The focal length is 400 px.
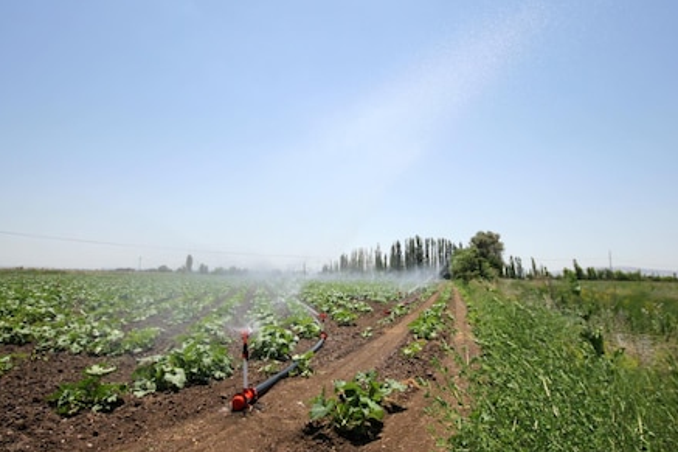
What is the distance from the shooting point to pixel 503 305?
56.1 ft

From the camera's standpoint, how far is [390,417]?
669cm

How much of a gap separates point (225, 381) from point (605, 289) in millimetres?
22895

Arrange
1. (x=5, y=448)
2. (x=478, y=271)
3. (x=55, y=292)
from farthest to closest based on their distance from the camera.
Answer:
(x=478, y=271), (x=55, y=292), (x=5, y=448)

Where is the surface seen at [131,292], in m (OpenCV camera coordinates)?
(-15.89, 5.08, 31.31)

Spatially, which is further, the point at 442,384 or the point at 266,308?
the point at 266,308

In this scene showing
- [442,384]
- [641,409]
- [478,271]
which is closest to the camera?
[641,409]

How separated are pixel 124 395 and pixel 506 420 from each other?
6.77 metres

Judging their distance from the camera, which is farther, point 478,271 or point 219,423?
point 478,271

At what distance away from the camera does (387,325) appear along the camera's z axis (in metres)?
18.4

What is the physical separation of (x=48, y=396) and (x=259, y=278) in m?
73.3

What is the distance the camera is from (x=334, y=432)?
6024 mm

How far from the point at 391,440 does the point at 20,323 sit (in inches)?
520

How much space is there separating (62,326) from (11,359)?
13.3 ft

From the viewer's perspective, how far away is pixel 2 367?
8609 millimetres

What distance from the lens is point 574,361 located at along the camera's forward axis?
7.06m

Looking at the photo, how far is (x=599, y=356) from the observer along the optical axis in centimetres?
759

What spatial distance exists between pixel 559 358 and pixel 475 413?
245 cm

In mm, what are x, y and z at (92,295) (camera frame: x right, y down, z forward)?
(-16464, 4640, 27394)

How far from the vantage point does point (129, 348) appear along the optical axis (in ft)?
36.9

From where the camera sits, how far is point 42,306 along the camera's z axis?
61.2 feet

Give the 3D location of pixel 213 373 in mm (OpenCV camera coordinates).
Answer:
(-2735, 3221, 9052)

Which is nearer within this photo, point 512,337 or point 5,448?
point 5,448
